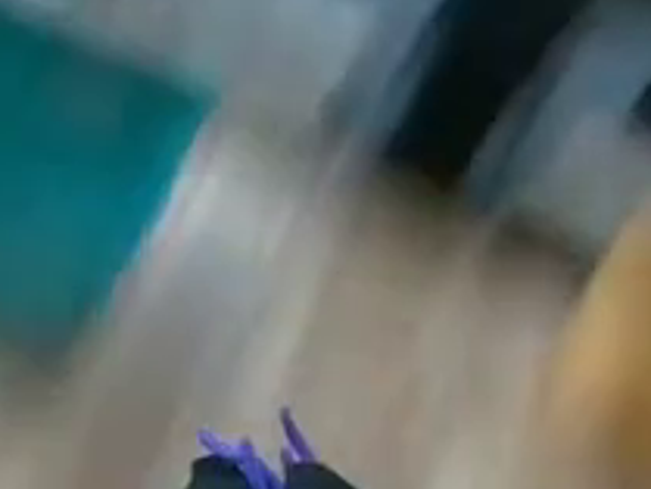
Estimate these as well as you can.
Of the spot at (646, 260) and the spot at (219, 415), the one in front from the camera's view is the spot at (219, 415).
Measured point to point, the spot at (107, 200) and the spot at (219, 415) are 112 mm apart.
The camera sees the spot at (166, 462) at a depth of 419 mm.
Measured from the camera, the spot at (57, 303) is 428 mm away.
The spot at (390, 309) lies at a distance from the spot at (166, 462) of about 181 mm.
